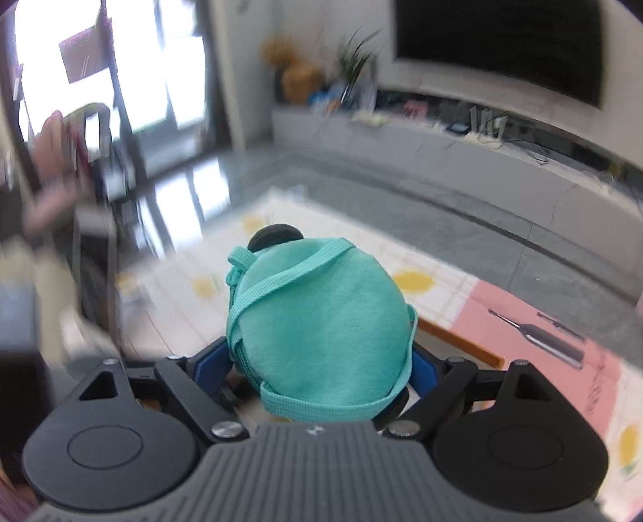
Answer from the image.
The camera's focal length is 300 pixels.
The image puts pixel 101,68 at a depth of 139 centimetres.
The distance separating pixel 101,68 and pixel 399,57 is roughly 207 centimetres.
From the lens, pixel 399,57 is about 136 centimetres away.
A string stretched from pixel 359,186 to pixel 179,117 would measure 169 centimetres.
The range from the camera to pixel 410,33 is 122 centimetres.
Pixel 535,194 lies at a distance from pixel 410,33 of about 109 centimetres.
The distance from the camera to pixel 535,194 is 114 centimetres.
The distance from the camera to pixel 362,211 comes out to 138 centimetres.
